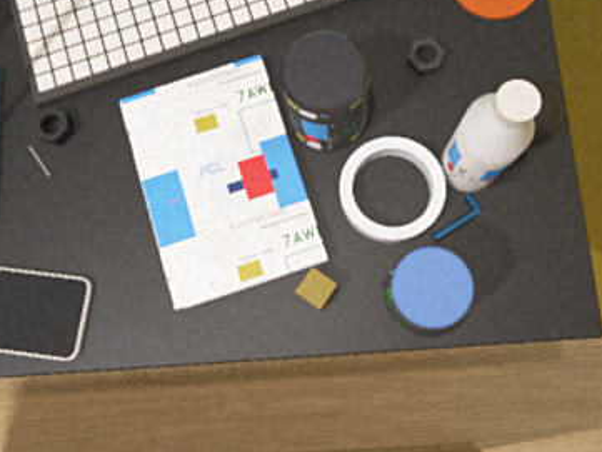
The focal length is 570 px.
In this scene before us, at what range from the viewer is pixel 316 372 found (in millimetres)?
1253

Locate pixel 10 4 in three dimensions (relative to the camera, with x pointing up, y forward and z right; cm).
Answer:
(23.4, 59.8, -30.5)

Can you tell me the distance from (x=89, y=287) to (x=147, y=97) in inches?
7.58

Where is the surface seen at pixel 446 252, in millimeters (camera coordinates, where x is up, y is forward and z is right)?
(-21, 437, 113)

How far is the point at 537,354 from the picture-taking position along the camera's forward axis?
1220 mm

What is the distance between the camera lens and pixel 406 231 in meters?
0.51

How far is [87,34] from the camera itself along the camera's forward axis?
0.58m

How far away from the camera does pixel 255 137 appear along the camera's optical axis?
1.793ft

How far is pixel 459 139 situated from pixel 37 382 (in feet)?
3.89

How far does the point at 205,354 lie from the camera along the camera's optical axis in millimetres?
535

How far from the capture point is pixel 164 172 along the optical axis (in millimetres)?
548

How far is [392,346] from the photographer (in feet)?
1.71

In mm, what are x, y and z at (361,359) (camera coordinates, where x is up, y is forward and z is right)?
(-291, 1250, 133)

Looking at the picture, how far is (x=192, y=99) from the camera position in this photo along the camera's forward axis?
558mm
